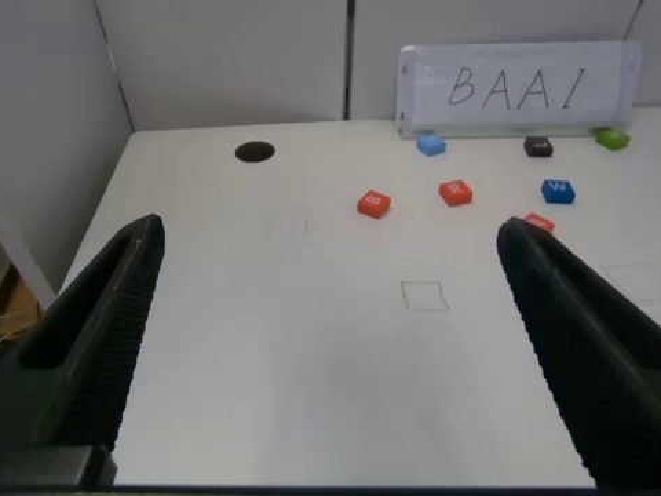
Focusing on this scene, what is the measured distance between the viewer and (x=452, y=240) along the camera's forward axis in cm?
51.5

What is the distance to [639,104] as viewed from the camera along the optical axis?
2.504ft

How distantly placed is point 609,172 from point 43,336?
699 mm

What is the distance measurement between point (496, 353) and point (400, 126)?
38.3 cm

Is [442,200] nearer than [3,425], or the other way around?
[3,425]

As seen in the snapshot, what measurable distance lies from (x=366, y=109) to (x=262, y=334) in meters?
0.435

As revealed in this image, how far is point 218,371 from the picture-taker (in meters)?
0.385

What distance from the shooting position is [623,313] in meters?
0.091

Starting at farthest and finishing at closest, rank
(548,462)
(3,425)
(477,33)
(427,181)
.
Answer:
(477,33) > (427,181) > (548,462) > (3,425)

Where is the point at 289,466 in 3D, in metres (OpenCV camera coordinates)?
(-0.031, 0.162, 0.329)

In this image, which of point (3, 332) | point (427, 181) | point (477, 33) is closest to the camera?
point (427, 181)

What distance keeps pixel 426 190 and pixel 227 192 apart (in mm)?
256

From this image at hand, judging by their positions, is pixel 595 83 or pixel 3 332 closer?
pixel 595 83

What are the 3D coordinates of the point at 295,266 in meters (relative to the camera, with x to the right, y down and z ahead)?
(-0.039, 0.020, 0.480)

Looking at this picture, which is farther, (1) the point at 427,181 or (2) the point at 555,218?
(1) the point at 427,181

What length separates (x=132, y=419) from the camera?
0.349 metres

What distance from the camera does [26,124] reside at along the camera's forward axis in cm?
47.5

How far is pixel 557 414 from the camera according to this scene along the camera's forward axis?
1.206 ft

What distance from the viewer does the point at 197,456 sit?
0.330 metres

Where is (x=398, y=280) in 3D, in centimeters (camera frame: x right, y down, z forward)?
(7.0, 3.4, 47.0)

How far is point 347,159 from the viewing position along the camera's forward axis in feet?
2.075

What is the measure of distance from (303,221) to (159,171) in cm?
23.2

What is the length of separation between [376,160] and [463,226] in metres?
0.167
